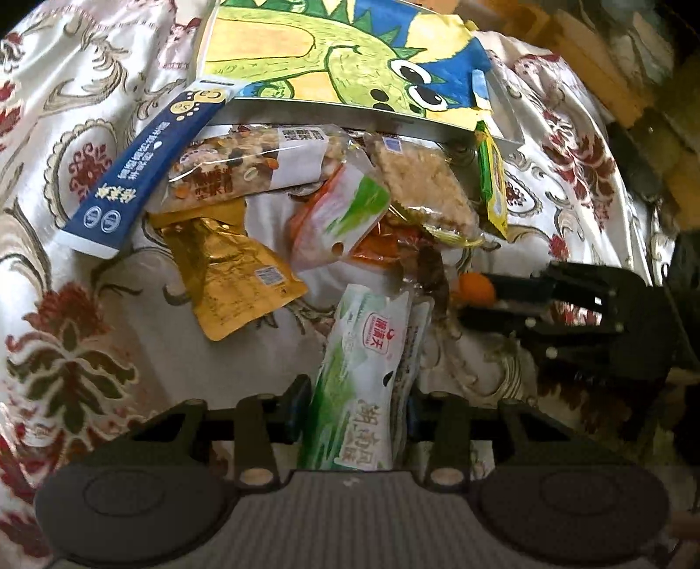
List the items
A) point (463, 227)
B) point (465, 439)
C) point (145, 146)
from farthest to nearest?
point (463, 227) → point (145, 146) → point (465, 439)

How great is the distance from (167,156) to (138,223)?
0.154 ft

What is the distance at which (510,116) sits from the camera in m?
0.31

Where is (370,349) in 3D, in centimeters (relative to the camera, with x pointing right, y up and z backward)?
(0.7, -1.8, -12.7)

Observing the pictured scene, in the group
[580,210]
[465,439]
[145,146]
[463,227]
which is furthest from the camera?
[580,210]

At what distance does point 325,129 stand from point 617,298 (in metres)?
0.24

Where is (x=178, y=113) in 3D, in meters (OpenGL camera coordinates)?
(-0.110, 0.121, -0.158)

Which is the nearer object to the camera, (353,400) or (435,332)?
(353,400)

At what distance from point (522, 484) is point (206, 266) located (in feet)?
0.55

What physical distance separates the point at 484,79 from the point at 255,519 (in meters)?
0.48

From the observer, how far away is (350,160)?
0.21 m

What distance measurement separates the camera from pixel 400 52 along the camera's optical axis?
1.017 ft

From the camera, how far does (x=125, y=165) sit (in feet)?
0.44

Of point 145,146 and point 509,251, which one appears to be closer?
point 145,146

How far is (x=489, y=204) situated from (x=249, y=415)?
235 millimetres

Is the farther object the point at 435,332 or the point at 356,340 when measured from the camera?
the point at 435,332

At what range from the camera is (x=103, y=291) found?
13.0 centimetres

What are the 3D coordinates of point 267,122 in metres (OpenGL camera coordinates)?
(-0.070, 0.150, -0.231)

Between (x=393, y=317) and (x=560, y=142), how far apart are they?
411mm

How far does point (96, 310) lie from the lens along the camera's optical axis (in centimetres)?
11.9

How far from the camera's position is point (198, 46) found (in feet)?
0.65

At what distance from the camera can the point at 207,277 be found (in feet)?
0.53

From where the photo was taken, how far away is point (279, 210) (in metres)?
0.20
